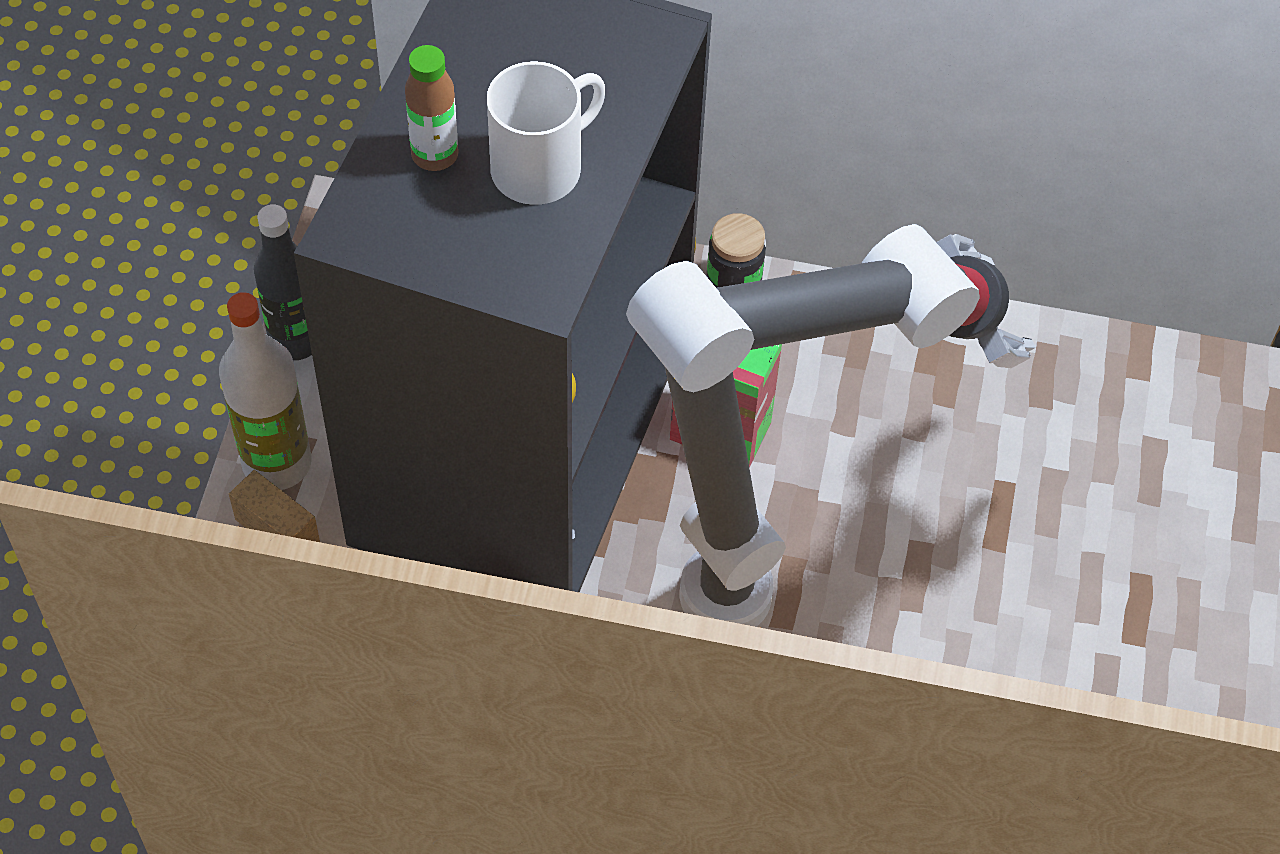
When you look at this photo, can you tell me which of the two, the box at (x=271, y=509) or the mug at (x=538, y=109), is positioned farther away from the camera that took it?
The box.

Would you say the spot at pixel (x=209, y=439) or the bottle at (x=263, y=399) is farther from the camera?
The spot at pixel (x=209, y=439).

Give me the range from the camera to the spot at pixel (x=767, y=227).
3.12 meters.

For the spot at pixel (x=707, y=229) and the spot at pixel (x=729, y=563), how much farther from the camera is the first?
0.86 meters.

